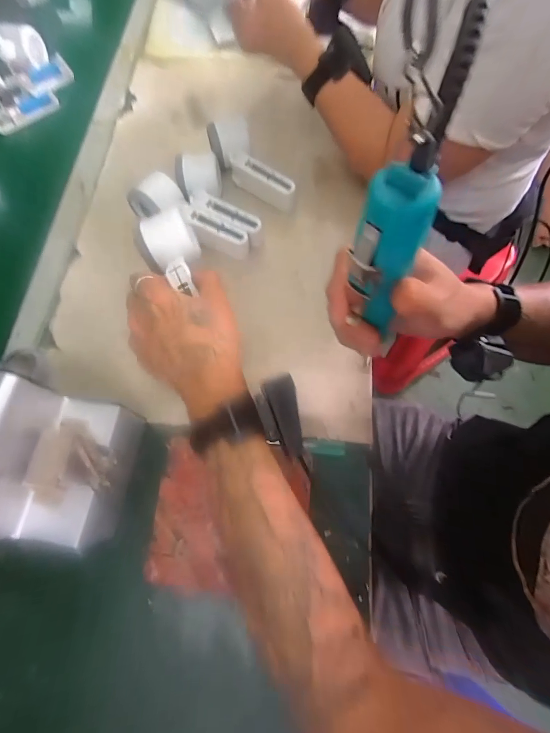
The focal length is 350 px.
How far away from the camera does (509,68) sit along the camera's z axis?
1.073ft

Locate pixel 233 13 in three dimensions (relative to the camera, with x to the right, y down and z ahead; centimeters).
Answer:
(-4.5, -38.6, 38.6)

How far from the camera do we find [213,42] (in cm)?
59.0

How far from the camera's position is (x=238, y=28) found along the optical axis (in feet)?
1.301

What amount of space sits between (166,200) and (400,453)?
477mm

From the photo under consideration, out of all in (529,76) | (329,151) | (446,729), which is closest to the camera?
(446,729)

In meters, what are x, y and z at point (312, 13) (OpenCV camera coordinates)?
(0.055, -0.519, 0.519)

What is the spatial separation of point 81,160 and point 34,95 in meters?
0.168

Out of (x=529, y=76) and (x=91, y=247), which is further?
(x=91, y=247)

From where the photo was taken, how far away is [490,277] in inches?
31.17

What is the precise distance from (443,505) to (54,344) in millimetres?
549

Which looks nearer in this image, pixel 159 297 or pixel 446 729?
pixel 446 729

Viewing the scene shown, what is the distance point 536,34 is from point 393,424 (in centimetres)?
45.6

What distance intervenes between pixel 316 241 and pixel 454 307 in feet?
0.928

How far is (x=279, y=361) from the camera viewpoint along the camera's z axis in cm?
41.8

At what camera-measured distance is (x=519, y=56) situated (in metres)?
0.320

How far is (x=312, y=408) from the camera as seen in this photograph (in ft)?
1.318

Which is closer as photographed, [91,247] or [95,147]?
[91,247]

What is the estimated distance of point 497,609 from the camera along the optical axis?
1.297 feet

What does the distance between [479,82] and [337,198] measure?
0.204 meters

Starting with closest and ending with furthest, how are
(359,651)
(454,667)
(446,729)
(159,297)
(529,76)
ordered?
(446,729), (359,651), (159,297), (529,76), (454,667)

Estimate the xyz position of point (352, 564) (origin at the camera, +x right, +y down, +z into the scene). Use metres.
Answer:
(0.078, 0.199, 0.355)

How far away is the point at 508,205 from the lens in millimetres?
518
